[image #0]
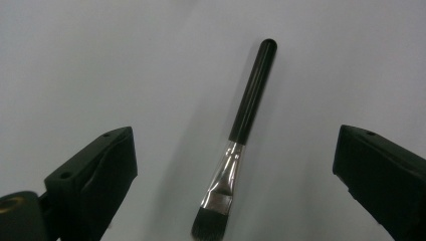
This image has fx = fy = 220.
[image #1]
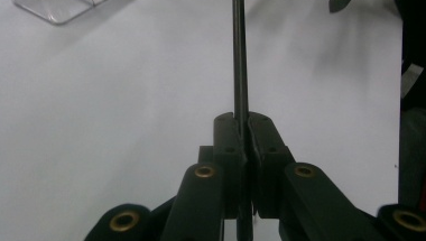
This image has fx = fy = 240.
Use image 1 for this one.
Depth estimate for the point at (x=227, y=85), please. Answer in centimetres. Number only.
21
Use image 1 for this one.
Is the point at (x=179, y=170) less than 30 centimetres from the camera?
Yep.
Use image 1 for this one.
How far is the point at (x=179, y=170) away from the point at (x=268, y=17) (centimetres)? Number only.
21
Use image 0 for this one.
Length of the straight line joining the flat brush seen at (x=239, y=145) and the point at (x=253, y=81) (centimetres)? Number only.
4
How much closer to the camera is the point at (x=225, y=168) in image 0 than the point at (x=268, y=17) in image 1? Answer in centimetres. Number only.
13
